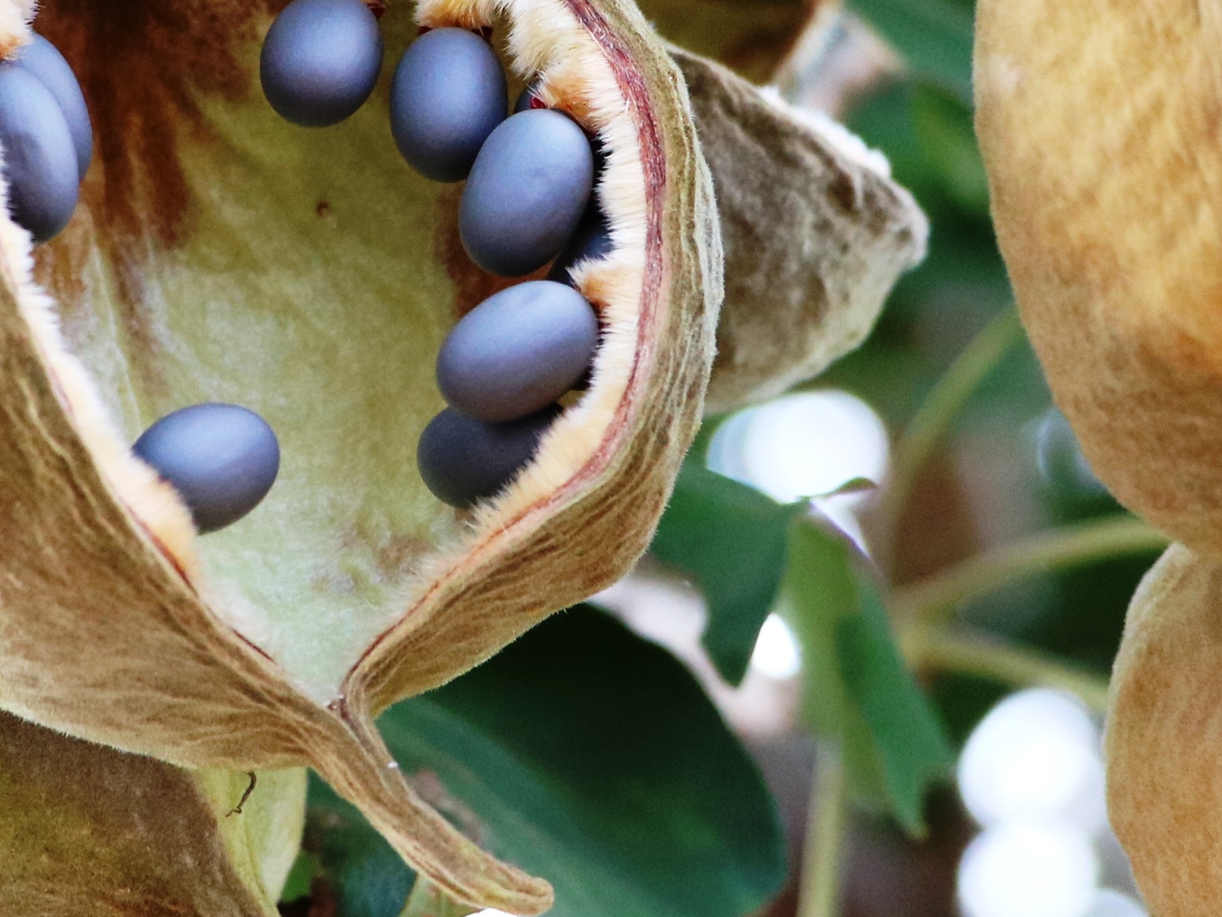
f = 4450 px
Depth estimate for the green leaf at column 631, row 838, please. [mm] 455 millimeters
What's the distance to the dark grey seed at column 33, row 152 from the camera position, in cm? 33.4 centimeters
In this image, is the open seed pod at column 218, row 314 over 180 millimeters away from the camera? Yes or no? yes
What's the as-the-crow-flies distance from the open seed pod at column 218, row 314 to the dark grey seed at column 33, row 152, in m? 0.037 meters
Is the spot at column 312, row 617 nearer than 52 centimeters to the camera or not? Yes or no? yes
